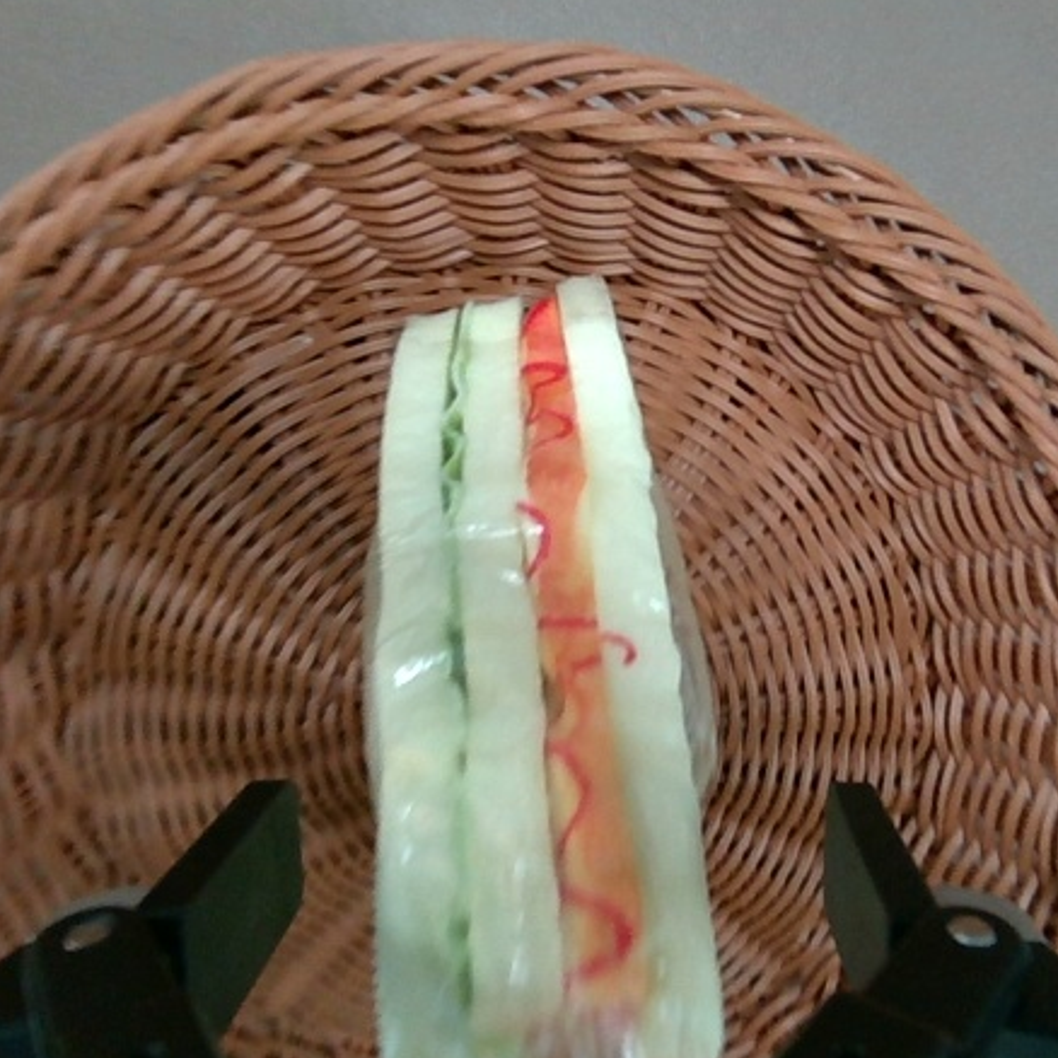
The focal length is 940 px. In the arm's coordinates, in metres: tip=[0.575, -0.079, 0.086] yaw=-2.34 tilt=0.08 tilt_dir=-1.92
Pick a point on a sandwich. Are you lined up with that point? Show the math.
Sandwich: pixel (539, 706)
Spot straight below the gripper: (570, 802)
Gap right in the picture: about -0.005 m
Gap up in the picture: about 0.023 m
Picture right, in the arm's axes = (cos(yaw), sin(yaw)) = (cos(-2.34), sin(-2.34)) = (-0.696, -0.718)
Picture up, in the arm's axes = (-sin(yaw), cos(yaw)) = (0.718, -0.696)
Move = gap right * picture right + gap up * picture up = -0.005 * (-0.696, -0.718) + 0.023 * (0.718, -0.696) = (0.020, -0.012) m
Target = tip + move = (0.575, -0.079) + (0.020, -0.012) = (0.595, -0.091) m
Length of the move = sqrt(0.020^2 + (-0.012)^2) = 0.023 m
Lined up (within 0.02 m)? 0.023 >= 0.02, so no
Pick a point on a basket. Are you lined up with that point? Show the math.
Basket: pixel (923, 515)
Spot straight below the gripper: (570, 802)
Gap right in the picture: about 0.087 m
Gap up in the picture: about 0.040 m
Picture right, in the arm's axes = (cos(yaw), sin(yaw)) = (cos(-2.34), sin(-2.34)) = (-0.696, -0.718)
Picture up, in the arm's axes = (-sin(yaw), cos(yaw)) = (0.718, -0.696)
Move = gap right * picture right + gap up * picture up = 0.087 * (-0.696, -0.718) + 0.040 * (0.718, -0.696) = (-0.032, -0.090) m
Target = tip + move = (0.575, -0.079) + (-0.032, -0.090) = (0.543, -0.169) m
Length of the move = sqrt((-0.032)^2 + (-0.090)^2) = 0.096 m
Lined up (within 0.02 m)? 0.096 >= 0.02, so no
